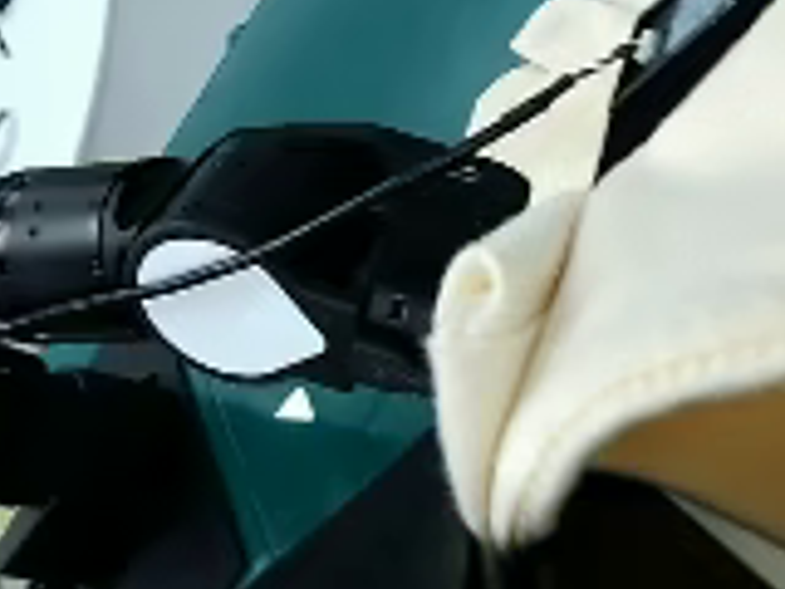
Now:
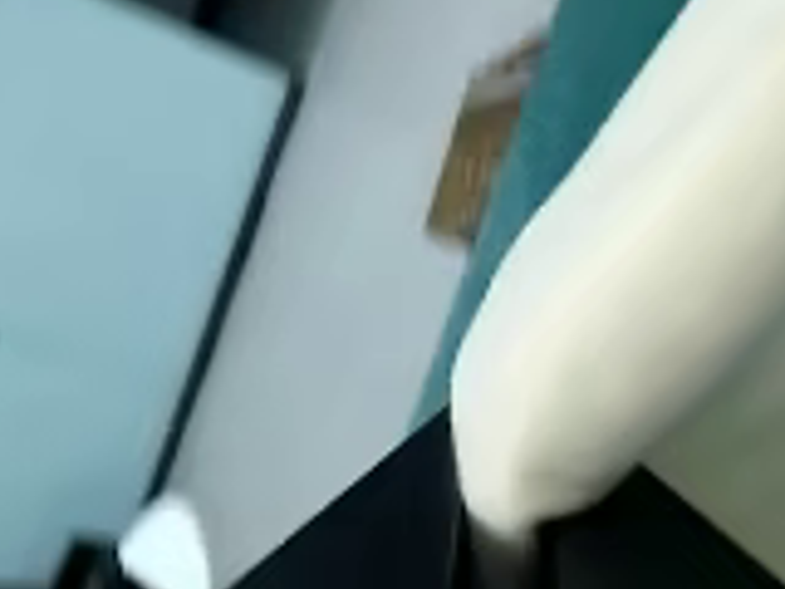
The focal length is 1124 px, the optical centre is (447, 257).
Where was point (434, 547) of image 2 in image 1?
on the gripper
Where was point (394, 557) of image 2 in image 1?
on the gripper
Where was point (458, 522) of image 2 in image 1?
on the gripper
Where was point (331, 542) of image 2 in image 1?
on the gripper
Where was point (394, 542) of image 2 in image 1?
on the gripper
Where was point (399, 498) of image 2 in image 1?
on the gripper
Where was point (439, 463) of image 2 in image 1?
on the gripper
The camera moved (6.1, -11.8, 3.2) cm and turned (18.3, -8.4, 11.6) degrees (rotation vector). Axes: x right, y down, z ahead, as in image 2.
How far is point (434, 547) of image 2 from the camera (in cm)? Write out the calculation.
In image 1: it moves with the camera, so can't triangulate
Depth by eye ≈ 11.9 cm
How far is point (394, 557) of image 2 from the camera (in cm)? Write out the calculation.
In image 1: it moves with the camera, so can't triangulate
Depth by eye ≈ 11.5 cm
